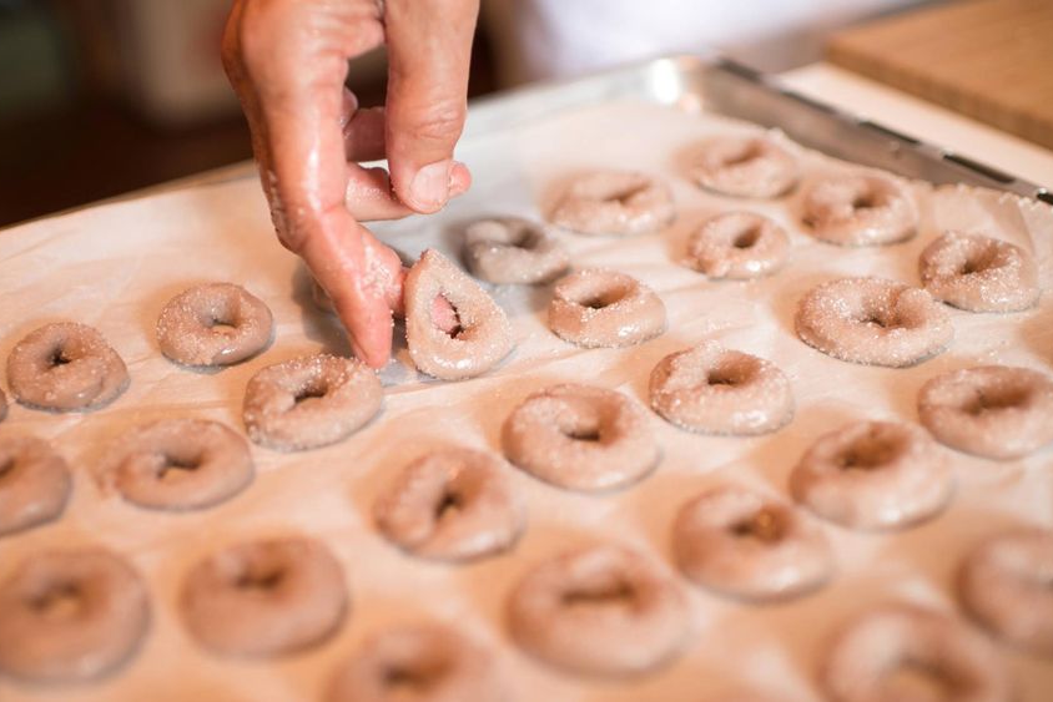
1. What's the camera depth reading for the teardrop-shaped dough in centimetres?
48.9 centimetres
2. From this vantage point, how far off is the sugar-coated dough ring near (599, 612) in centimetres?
39.4 centimetres
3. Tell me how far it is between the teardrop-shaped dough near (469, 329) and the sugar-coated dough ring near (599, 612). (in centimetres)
12.0 centimetres
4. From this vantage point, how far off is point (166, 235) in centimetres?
54.4 centimetres
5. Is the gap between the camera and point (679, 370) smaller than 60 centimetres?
Yep
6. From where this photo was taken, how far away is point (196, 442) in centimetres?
45.3 centimetres
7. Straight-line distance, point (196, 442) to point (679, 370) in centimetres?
13.5 centimetres
